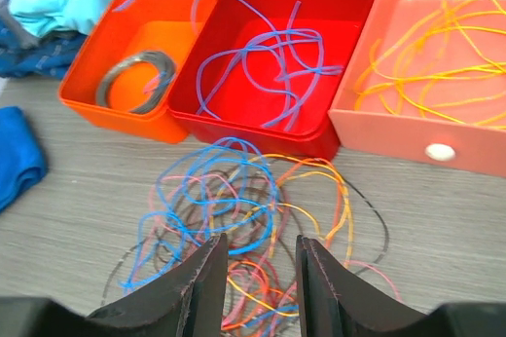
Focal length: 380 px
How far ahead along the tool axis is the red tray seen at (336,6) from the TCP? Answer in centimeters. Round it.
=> 35
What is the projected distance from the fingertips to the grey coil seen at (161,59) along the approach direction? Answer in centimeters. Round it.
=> 40
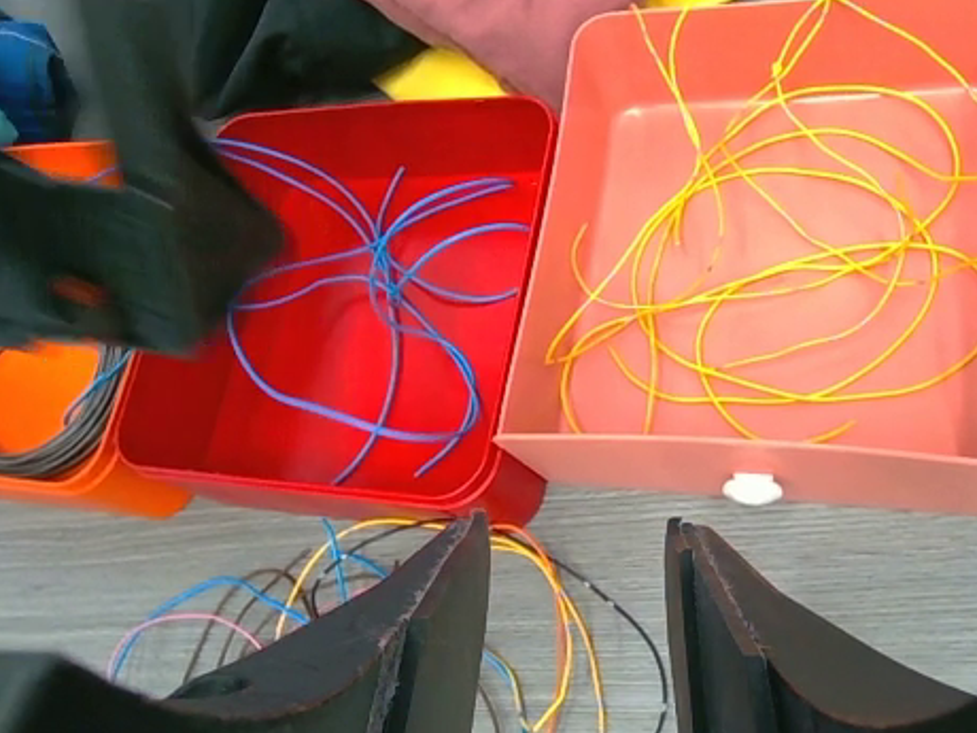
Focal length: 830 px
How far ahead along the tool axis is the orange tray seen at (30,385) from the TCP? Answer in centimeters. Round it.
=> 24
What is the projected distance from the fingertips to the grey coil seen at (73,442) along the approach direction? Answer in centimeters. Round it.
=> 19
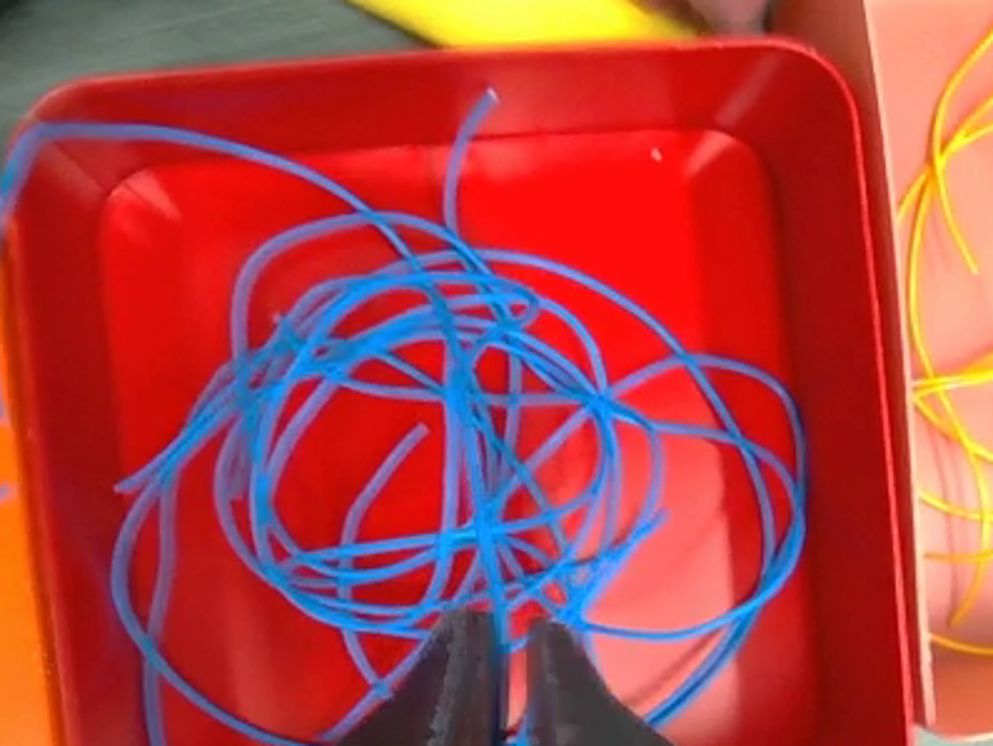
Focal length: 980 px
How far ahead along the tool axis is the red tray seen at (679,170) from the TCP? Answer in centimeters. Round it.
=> 16
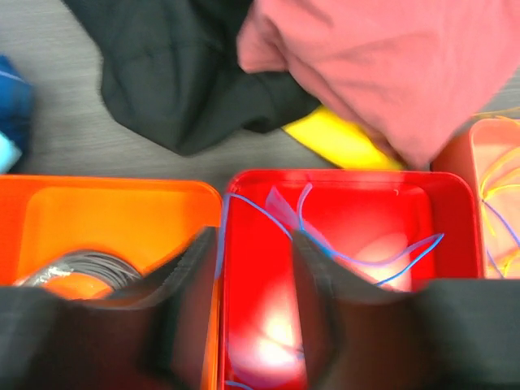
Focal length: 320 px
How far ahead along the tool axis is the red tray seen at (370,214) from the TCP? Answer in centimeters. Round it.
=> 9
